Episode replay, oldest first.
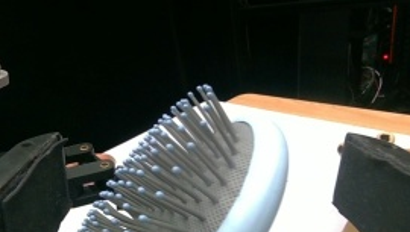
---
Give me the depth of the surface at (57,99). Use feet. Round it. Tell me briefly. Depth: 4 ft.
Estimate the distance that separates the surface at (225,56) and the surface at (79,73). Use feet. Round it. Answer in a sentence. They're about 2 ft apart.
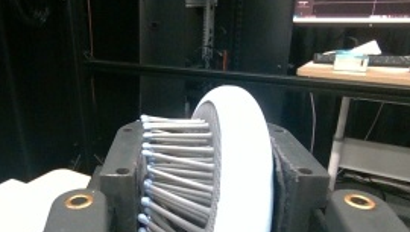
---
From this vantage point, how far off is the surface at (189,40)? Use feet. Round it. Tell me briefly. 6 ft from the camera.
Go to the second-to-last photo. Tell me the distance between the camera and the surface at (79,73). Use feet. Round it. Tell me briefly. Roughly 4 ft from the viewpoint.
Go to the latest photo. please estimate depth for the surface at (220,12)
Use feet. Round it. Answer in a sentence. I'd estimate 6 ft.
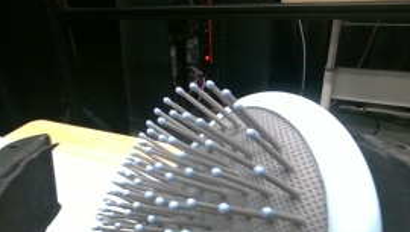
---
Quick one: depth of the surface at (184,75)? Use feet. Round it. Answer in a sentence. I'd say 6 ft.
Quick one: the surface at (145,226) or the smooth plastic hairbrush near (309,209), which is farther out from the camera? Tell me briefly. Looks like the surface at (145,226).
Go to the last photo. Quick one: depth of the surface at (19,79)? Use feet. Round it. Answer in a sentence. That's 4 ft.
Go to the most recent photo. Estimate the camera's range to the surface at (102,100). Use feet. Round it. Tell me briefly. Depth: 5 ft.
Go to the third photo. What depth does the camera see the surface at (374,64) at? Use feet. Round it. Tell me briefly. Roughly 6 ft.
